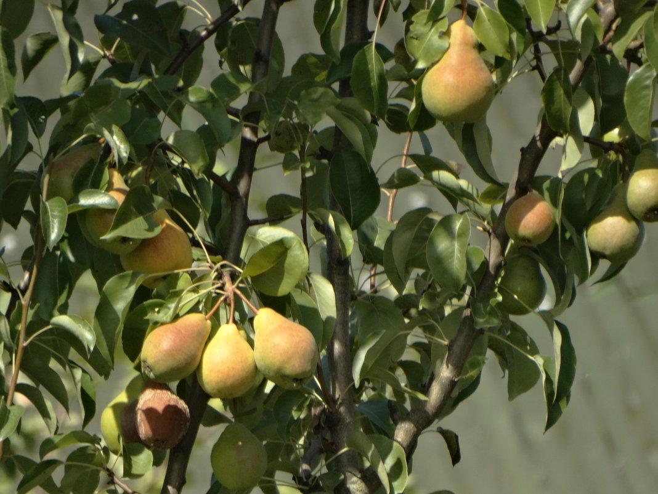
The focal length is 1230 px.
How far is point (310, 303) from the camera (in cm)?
114.6
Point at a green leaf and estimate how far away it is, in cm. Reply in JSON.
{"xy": [112, 317], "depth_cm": 107.7}
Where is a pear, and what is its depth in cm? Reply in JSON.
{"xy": [458, 79], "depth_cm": 109.8}
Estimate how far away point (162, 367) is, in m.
1.025
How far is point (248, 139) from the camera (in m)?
1.222
